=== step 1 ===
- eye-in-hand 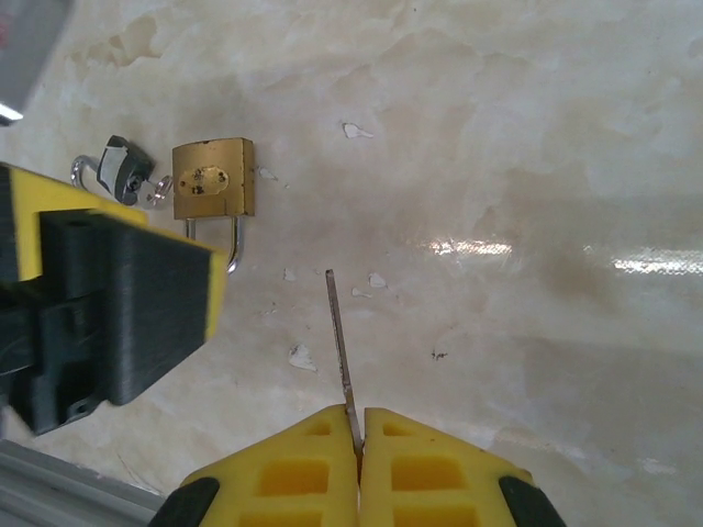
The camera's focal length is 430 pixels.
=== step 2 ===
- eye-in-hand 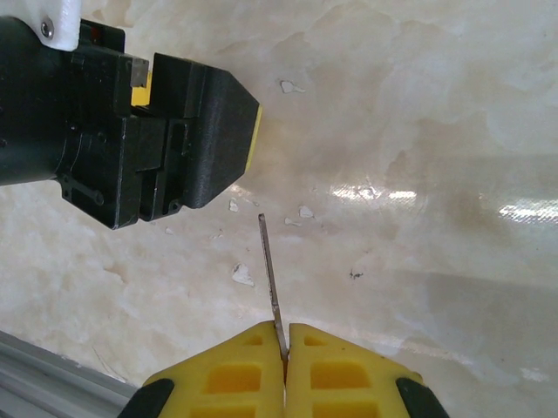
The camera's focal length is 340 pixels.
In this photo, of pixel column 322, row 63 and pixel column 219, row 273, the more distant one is pixel column 219, row 273.
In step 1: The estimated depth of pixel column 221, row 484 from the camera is 6.2 cm.
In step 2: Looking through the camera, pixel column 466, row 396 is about 16.3 cm away.
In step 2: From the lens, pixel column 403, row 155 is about 17.2 cm away.
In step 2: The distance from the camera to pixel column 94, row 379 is 27.4 cm.
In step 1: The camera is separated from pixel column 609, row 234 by 16.6 cm.
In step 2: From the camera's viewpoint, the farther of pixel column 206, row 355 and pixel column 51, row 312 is pixel column 51, row 312.
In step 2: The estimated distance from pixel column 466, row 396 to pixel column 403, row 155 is 12.1 cm.
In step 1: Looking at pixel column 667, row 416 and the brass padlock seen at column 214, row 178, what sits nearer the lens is pixel column 667, row 416.
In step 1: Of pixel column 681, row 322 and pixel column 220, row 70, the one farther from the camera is pixel column 220, row 70.
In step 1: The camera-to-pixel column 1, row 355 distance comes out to 11.1 cm.
